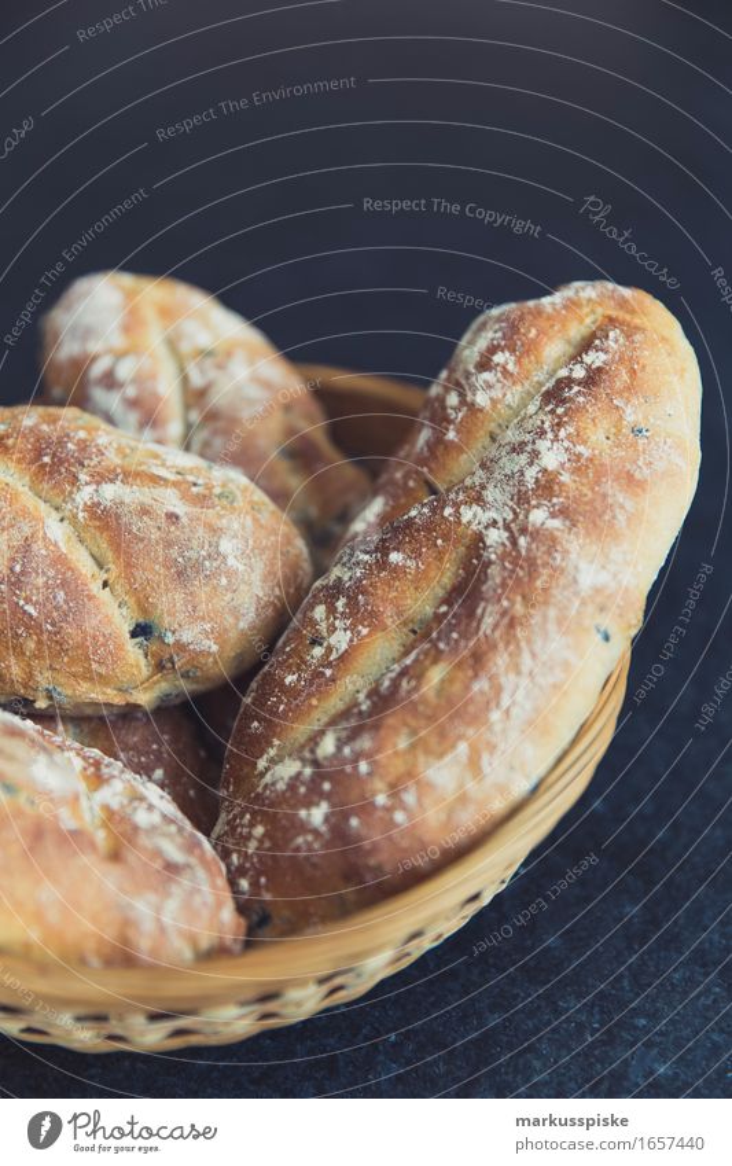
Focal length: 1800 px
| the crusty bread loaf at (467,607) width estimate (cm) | 6.5 |
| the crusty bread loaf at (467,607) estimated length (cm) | 17.0 |
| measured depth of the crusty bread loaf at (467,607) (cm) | 40.8 |
